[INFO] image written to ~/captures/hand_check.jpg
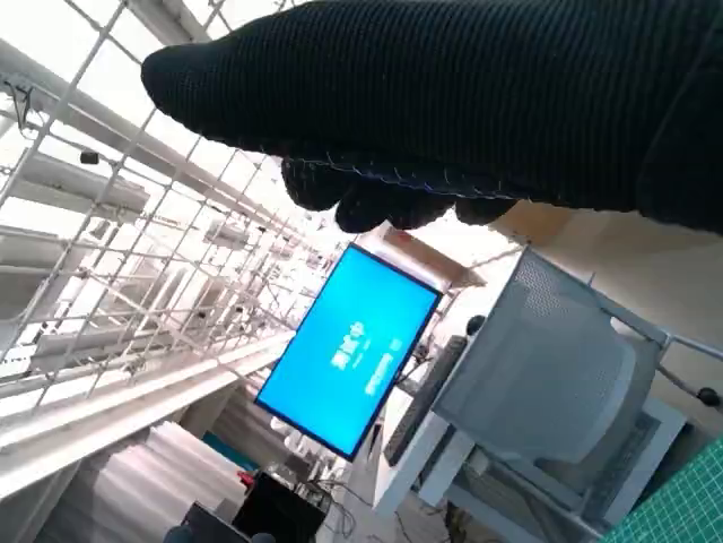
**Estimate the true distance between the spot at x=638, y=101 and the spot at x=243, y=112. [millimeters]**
It comes to 54 mm.

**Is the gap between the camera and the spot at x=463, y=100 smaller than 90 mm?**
Yes.

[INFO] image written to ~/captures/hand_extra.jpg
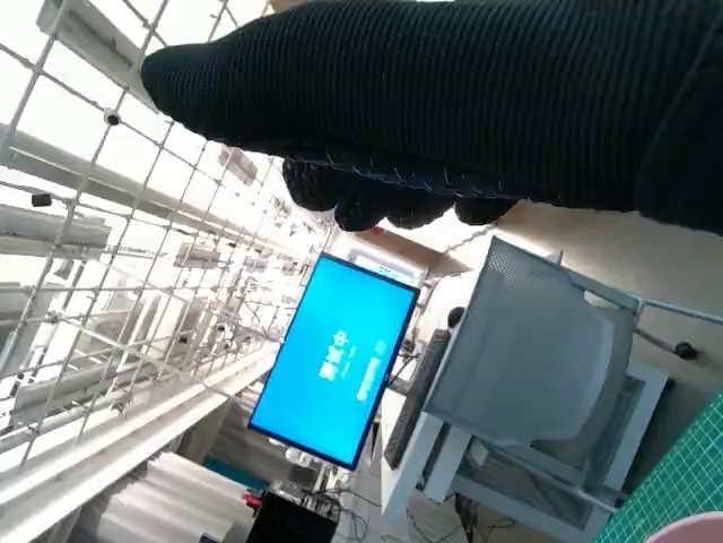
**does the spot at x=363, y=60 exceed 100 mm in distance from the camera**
No.

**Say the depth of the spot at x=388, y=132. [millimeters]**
The camera is 63 mm from the spot at x=388, y=132.

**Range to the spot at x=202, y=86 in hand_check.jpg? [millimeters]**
Around 73 mm.

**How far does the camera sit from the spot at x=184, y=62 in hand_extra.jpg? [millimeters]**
That's 75 mm.

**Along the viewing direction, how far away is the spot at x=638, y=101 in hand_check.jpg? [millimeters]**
It's about 50 mm away.

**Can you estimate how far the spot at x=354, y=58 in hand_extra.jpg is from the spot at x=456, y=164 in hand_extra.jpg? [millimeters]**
Approximately 20 mm.

